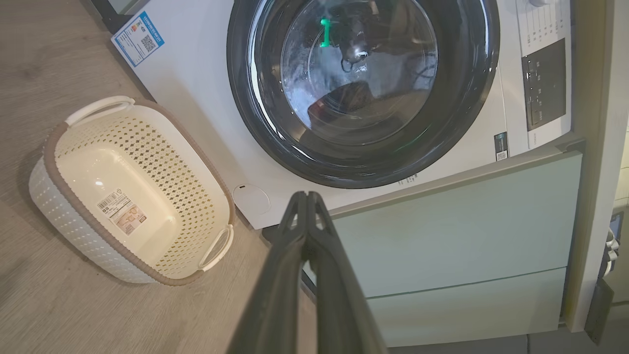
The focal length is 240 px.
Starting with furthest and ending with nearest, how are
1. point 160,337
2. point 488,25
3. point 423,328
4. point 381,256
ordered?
point 423,328 > point 381,256 > point 160,337 > point 488,25

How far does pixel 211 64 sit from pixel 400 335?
1.207 meters

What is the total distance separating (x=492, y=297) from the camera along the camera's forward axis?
0.780 m

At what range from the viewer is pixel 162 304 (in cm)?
47.2

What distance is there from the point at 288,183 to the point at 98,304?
0.430 metres

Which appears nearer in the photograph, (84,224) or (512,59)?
(84,224)

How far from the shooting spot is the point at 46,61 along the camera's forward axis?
420 millimetres

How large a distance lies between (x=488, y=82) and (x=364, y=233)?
468 mm

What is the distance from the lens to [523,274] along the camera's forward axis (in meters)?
0.706

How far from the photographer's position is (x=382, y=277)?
31.63 inches

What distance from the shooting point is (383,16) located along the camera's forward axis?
1.387 feet

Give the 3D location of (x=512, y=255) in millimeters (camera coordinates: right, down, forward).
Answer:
(573, 244, 667)

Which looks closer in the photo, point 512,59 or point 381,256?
point 512,59

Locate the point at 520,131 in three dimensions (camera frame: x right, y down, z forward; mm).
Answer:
(423, -80, 475)

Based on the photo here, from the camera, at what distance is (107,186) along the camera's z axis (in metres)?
0.446

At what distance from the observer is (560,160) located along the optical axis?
19.69 inches

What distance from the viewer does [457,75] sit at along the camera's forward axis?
0.421 metres

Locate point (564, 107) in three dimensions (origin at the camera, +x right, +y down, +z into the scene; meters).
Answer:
(0.507, -0.127, 0.456)

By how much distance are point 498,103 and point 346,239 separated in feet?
1.643

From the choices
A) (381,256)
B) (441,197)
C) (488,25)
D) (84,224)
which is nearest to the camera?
(84,224)

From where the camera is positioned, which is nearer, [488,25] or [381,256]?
[488,25]

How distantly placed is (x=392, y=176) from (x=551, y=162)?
0.352 metres

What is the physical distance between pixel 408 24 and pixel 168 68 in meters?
0.505
